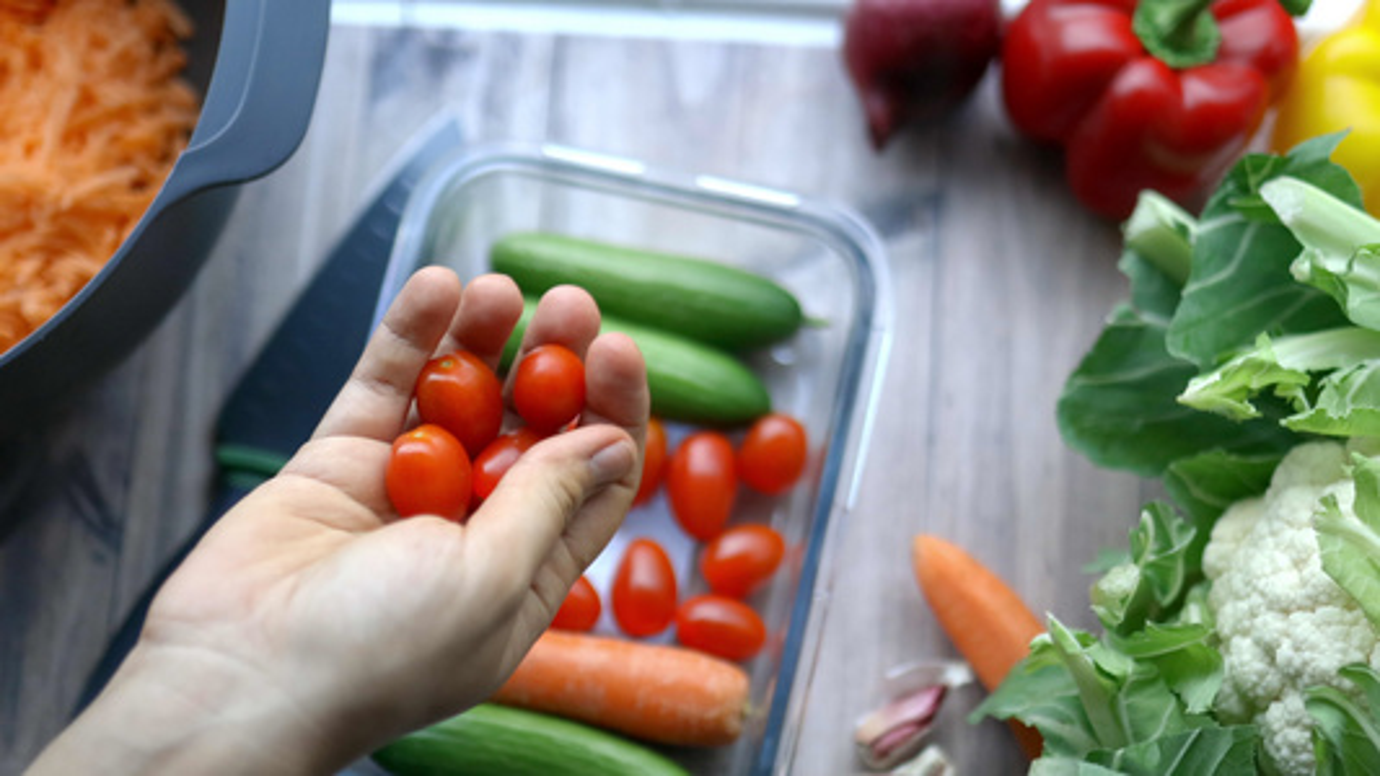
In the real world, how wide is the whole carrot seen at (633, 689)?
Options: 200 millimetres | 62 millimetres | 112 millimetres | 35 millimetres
35 millimetres
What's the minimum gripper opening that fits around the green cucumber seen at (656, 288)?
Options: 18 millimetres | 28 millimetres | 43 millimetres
28 millimetres
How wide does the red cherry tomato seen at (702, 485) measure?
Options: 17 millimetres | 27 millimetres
27 millimetres
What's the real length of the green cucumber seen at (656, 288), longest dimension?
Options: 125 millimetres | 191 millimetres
125 millimetres
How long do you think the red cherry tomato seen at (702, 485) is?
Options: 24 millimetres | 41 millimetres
41 millimetres
